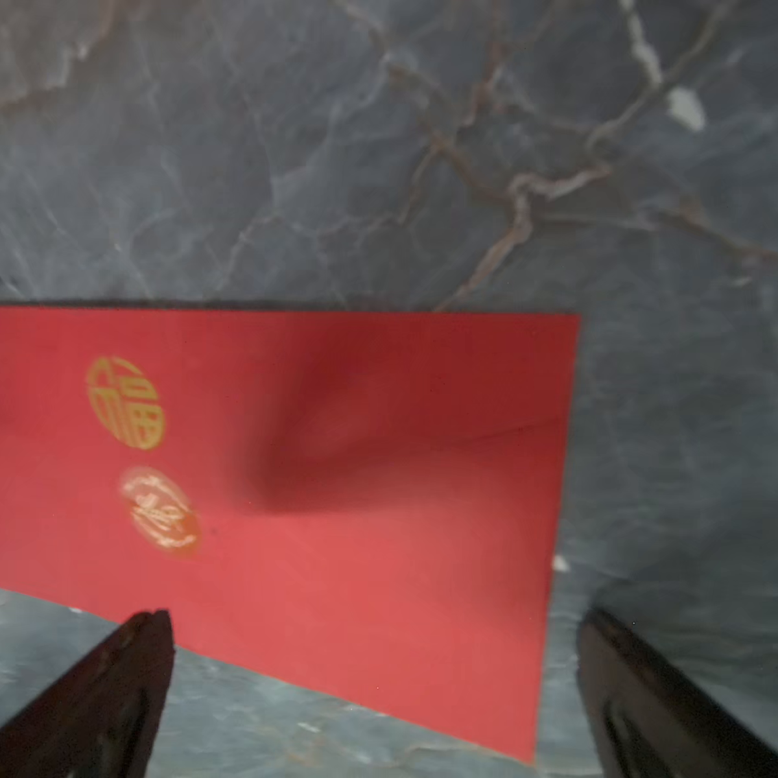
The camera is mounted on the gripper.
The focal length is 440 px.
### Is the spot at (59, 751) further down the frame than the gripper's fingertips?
yes

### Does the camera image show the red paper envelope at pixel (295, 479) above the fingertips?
yes

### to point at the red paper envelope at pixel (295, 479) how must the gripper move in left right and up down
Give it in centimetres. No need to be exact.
2 left; 2 up

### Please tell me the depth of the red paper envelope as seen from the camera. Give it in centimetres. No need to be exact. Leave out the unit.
11

